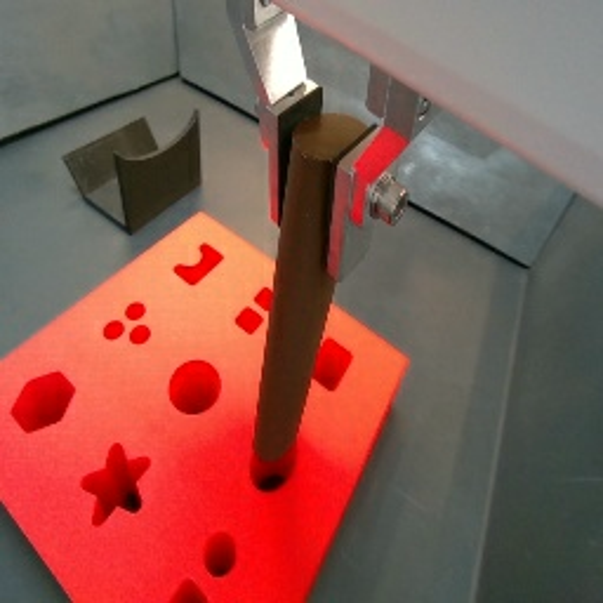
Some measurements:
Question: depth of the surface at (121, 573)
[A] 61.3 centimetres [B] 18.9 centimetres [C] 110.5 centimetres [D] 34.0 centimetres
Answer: [B] 18.9 centimetres

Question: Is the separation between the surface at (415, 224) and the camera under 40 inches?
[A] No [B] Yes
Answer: [B] Yes

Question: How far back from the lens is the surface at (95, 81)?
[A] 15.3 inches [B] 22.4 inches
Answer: [B] 22.4 inches

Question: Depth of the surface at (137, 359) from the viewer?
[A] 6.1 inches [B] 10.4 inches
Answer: [B] 10.4 inches

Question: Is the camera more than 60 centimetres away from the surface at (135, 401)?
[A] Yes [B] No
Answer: [B] No

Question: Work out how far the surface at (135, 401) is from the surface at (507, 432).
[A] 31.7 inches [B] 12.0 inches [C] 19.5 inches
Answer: [B] 12.0 inches

